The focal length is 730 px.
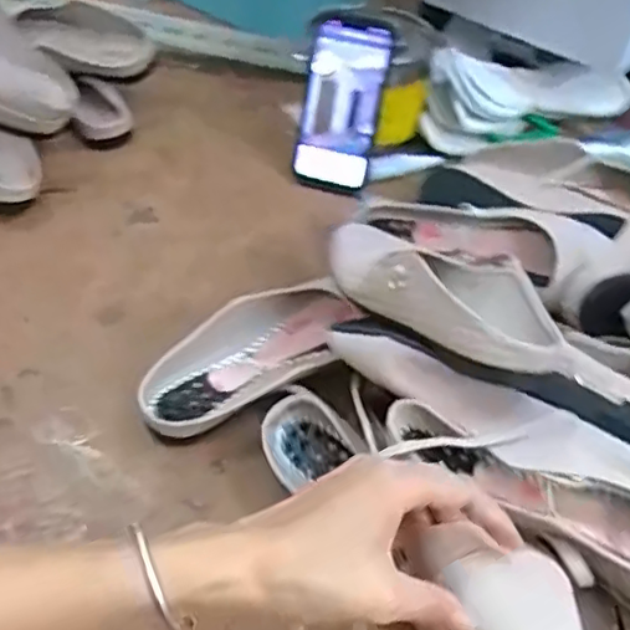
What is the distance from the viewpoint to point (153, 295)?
2.047ft

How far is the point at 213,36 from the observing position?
90.0 centimetres

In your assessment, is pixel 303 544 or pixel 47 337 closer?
pixel 303 544

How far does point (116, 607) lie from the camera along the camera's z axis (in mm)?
305

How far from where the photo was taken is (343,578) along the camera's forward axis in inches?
12.39

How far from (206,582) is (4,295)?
42.1cm

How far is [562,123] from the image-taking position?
85.1 centimetres

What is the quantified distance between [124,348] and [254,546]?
0.308 metres

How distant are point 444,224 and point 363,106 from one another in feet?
0.500

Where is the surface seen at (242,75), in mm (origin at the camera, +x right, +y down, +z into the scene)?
(-90, -299, 907)

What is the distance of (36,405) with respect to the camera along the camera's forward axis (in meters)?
0.564

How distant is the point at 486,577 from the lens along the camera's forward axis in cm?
35.9

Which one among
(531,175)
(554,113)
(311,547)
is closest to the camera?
(311,547)

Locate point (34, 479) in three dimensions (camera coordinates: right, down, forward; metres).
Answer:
(-0.199, 0.116, 0.518)

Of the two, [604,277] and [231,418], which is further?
[604,277]

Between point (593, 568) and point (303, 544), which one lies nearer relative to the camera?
point (303, 544)

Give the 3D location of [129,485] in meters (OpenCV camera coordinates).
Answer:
(-0.132, 0.121, 0.520)

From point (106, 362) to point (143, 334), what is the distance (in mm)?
37

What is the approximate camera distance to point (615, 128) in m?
0.854

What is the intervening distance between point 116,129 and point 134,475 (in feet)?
1.361

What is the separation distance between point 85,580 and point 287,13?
0.916 metres

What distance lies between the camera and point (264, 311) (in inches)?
22.90

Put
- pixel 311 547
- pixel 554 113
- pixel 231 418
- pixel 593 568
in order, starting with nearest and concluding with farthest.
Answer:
pixel 311 547
pixel 593 568
pixel 231 418
pixel 554 113
